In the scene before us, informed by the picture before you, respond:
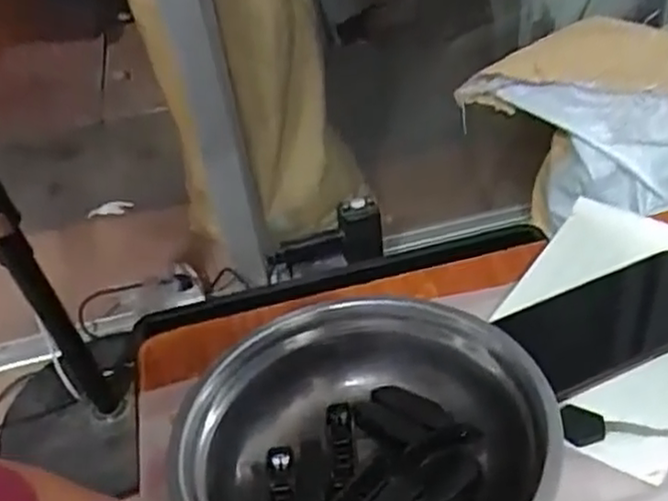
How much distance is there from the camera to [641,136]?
3.344 feet

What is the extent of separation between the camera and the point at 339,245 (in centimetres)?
122.0

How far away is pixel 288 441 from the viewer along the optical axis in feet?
1.42

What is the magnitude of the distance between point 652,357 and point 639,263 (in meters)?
0.09

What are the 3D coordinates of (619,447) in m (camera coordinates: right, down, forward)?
(0.168, 0.116, 0.404)

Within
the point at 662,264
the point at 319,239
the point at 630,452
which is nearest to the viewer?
the point at 630,452

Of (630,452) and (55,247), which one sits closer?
(630,452)

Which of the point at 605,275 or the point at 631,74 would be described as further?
the point at 631,74

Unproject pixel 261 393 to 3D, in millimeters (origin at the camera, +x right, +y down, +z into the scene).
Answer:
(-45, 88, 442)

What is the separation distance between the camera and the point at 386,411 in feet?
1.44

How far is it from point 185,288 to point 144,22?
0.47 metres

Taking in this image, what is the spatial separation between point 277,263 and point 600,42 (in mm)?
623

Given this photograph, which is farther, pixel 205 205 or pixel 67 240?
pixel 67 240

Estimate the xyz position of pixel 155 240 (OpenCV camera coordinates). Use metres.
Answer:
(-0.397, -0.020, 1.633)

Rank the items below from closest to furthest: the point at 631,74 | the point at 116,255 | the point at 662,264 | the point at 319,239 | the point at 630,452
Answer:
the point at 630,452
the point at 662,264
the point at 631,74
the point at 319,239
the point at 116,255

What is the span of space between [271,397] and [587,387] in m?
0.20

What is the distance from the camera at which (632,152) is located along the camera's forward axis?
40.60 inches

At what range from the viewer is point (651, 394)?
432 millimetres

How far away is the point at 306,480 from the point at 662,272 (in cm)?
29.2

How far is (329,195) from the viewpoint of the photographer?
4.412ft

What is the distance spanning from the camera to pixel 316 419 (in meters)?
0.44

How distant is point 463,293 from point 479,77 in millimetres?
667

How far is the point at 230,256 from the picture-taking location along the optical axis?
1586 mm
